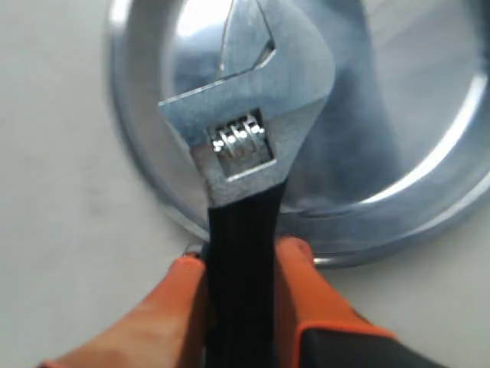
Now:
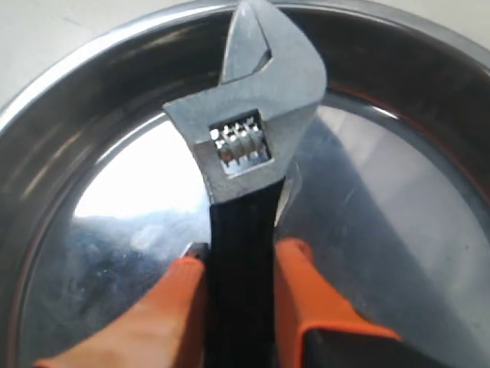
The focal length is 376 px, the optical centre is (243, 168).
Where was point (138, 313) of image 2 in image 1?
on the gripper
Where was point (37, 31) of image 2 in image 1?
out of view
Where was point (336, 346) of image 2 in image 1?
on the gripper
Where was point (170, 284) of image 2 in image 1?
on the gripper
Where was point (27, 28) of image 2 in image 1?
out of view
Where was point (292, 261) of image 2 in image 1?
on the gripper
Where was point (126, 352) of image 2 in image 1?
on the gripper
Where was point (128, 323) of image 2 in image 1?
on the gripper
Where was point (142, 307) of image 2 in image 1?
on the gripper
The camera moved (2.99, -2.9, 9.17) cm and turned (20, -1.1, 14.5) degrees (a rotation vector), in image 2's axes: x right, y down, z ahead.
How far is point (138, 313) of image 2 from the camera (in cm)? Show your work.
Same point in image 1: it moves with the camera, so can't triangulate
Estimated depth ≈ 7.5 cm
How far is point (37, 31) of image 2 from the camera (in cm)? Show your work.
Same point in image 1: out of view, so can't triangulate
Estimated depth ≈ 17.6 cm
